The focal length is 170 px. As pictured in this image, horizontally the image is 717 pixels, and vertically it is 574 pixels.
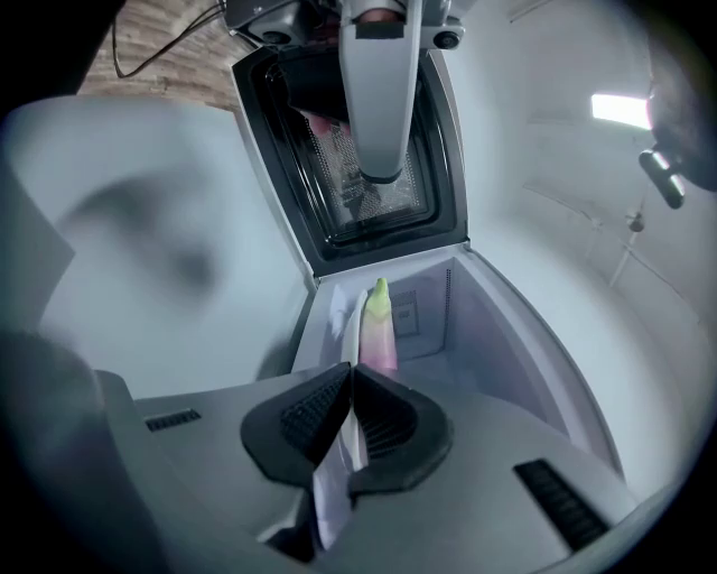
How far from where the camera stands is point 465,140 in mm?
1511

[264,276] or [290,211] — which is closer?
[264,276]

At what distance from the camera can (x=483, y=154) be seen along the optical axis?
155.4 cm

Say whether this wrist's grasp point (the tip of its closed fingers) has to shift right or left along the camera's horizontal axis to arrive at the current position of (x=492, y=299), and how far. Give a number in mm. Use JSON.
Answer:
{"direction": "right", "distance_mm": 143}

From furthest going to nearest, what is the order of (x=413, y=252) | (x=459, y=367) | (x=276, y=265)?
(x=459, y=367) > (x=413, y=252) > (x=276, y=265)

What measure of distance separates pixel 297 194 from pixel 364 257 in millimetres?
124

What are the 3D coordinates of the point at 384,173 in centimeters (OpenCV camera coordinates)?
(1.5, -5.7, 8.0)

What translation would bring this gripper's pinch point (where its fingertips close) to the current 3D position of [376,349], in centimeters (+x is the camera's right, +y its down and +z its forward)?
(2.6, 0.8, 3.9)

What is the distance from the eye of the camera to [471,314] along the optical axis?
19.9 cm

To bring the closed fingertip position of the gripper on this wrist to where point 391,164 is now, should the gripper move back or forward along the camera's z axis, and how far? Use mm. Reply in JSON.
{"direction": "back", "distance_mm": 31}

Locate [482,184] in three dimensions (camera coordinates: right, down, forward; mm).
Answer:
(1714, -1319, 1796)

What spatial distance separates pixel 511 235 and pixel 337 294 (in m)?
2.398

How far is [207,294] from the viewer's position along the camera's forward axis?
0.107 meters

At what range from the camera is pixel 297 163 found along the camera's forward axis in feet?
0.595

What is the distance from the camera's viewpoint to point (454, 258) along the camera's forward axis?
216mm

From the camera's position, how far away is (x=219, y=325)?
11.1cm

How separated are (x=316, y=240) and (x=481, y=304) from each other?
0.224 m

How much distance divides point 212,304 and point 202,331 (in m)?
0.023

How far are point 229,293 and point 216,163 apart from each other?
0.135m

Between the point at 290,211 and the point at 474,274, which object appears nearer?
the point at 474,274

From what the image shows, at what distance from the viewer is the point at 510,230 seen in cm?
167.3

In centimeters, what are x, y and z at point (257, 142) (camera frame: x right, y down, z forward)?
(-12.6, -17.7, 16.2)

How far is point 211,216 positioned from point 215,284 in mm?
61

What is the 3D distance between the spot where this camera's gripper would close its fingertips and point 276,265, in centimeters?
15.3

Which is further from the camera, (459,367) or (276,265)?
(459,367)

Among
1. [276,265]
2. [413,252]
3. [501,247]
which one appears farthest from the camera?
[501,247]

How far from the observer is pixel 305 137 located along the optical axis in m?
0.169
